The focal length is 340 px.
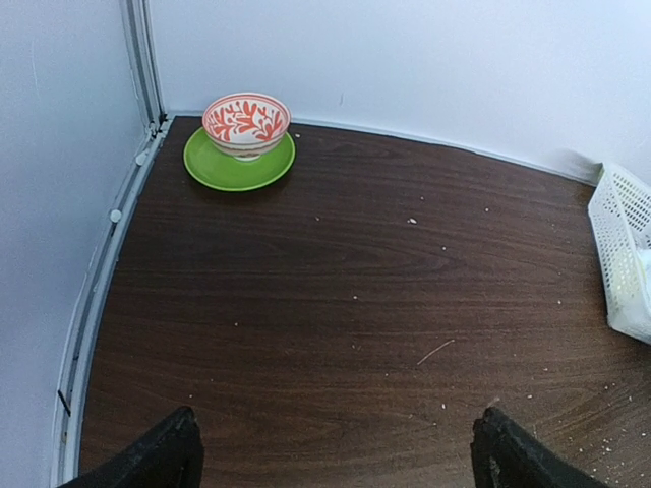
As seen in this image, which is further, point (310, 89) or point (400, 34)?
point (310, 89)

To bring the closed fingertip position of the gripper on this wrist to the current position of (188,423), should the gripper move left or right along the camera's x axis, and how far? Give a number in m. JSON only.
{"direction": "left", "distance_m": 0.045}

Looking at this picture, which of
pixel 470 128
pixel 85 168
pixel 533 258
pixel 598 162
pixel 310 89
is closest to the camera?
pixel 85 168

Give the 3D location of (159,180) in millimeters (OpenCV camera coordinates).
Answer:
(-234, -99, 411)

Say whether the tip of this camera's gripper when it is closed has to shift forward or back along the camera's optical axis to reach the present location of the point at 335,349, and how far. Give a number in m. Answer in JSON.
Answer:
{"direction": "forward", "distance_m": 0.244}

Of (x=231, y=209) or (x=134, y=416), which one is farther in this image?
(x=231, y=209)

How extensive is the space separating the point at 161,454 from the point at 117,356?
285 mm

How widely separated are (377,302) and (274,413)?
0.163 metres

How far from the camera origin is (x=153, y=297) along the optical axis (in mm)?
328

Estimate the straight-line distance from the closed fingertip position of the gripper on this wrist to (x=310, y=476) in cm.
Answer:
23.1

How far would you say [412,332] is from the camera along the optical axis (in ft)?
1.184

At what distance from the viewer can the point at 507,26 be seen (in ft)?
1.266

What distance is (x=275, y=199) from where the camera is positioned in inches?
16.66

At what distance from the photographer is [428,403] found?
32.2cm

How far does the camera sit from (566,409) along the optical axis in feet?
1.105

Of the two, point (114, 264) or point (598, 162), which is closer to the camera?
point (114, 264)

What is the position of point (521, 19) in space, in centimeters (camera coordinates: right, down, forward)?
(27.6, -34.6, 37.2)

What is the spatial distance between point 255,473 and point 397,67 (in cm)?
54.5

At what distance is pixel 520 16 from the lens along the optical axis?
36.8 cm

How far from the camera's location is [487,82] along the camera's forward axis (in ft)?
1.541

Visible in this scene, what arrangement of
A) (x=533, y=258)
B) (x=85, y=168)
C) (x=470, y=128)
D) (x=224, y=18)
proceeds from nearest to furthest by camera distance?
(x=85, y=168), (x=224, y=18), (x=533, y=258), (x=470, y=128)

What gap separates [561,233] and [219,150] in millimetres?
562

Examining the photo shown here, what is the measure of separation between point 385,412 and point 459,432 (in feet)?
0.283

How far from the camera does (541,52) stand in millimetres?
410

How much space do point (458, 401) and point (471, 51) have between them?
480 millimetres

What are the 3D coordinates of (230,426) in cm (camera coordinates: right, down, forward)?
(-9.6, 15.9, 28.0)

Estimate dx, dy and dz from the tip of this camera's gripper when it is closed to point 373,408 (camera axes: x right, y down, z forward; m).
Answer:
(0.038, 0.098, 0.218)
